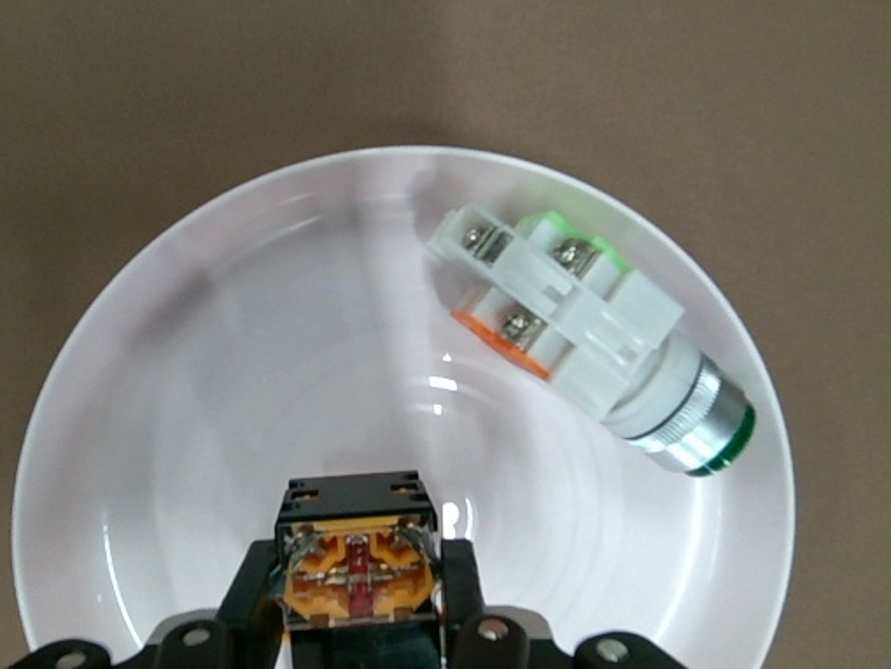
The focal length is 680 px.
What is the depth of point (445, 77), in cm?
16.6
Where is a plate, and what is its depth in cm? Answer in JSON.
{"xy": [279, 342], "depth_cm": 16.6}
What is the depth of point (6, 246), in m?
0.163
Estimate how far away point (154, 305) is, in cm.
15.7
